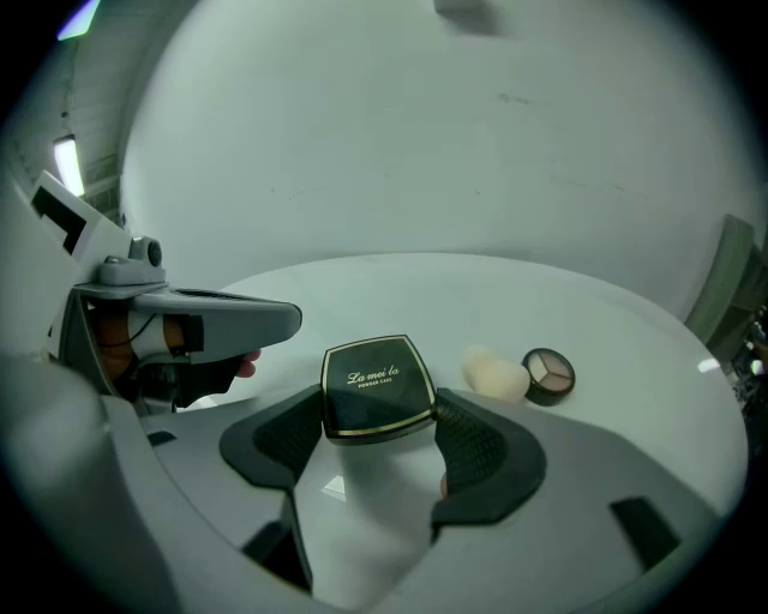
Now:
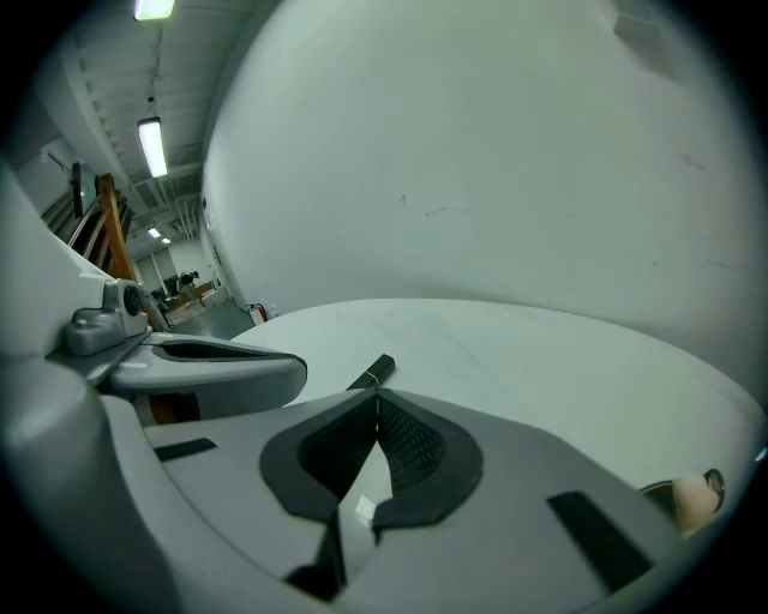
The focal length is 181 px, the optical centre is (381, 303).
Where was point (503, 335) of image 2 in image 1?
[337, 275]
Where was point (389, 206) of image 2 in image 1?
[264, 198]
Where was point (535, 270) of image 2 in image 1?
[370, 224]
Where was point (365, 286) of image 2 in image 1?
[263, 267]
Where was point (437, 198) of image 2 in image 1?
[292, 185]
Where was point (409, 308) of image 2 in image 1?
[283, 273]
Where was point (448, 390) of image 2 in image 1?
hidden
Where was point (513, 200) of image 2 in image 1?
[340, 175]
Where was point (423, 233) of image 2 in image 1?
[289, 214]
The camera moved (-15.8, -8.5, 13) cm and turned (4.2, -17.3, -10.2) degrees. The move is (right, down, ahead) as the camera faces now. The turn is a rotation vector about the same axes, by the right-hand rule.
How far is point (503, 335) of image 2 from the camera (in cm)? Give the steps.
In image 1: (337, 275)
Lens distortion: too large to triangulate
Depth: about 25.0 cm
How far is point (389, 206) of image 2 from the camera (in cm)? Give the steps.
In image 1: (264, 198)
Lens distortion: too large to triangulate
Depth: about 39.8 cm
